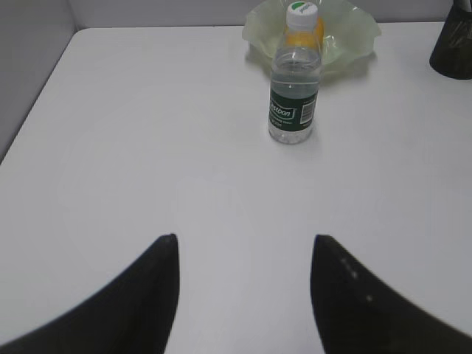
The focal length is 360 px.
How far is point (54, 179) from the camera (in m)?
0.444
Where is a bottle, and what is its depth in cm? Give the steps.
Location: (296, 73)
Edges: (271, 70), (320, 75)
Apparent size = √((320 - 271)² + (75 - 70)²) = 49 px
Real size ≈ 5.5 cm
Depth = focal length × real size / apparent size = 360 × 5.5 / 49 = 40.4 cm
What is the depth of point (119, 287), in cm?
8.5
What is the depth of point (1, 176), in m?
0.450
